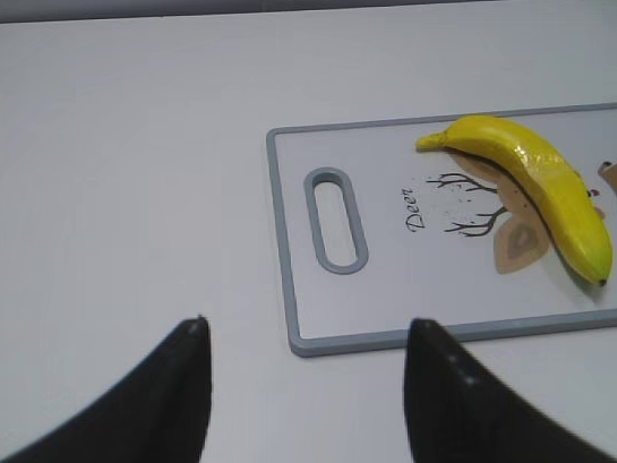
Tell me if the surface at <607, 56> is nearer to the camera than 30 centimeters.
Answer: No.
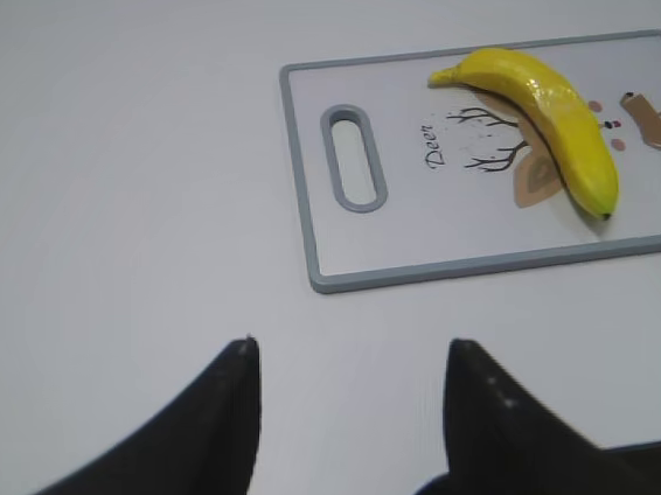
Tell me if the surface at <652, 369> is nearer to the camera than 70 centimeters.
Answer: Yes.
